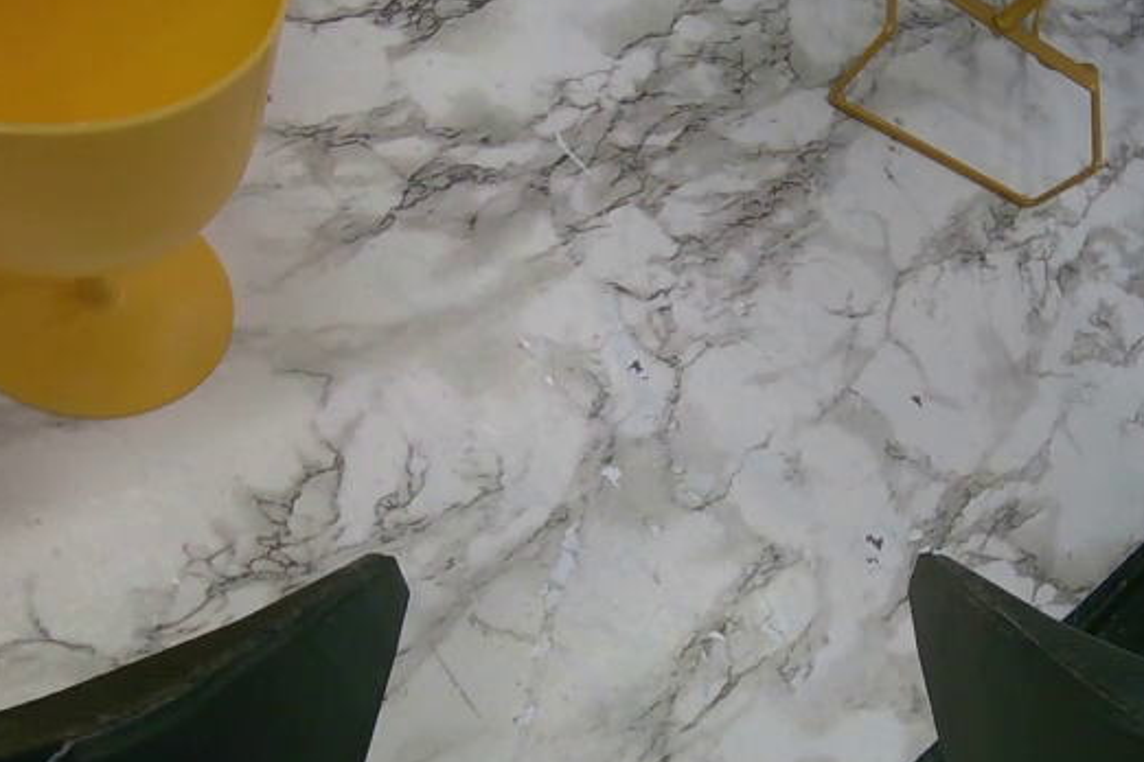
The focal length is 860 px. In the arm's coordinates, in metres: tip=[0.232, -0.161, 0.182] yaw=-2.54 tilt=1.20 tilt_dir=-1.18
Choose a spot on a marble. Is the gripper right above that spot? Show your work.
Marble: pixel (616, 336)
Where the gripper would land: (439, 640)
Gap right in the picture ≈ 0.062 m
Gap up in the picture ≈ 0.124 m
Picture right, in the arm's axes = (cos(yaw), sin(yaw)) = (cos(-2.54), sin(-2.54)) = (-0.824, -0.566)
Picture up, in the arm's axes = (-sin(yaw), cos(yaw)) = (0.566, -0.824)
Move = gap right × picture right + gap up × picture up = 0.062 × (-0.824, -0.566) + 0.124 × (0.566, -0.824) = (0.019, -0.137) m
Goal = tip + move = (0.232, -0.161) + (0.019, -0.137) = (0.251, -0.298) m
Distance to move = √(0.019² + (-0.137)²) = 0.138 m
Lined up (within 0.02 m)? 0.138 ≥ 0.02, so no
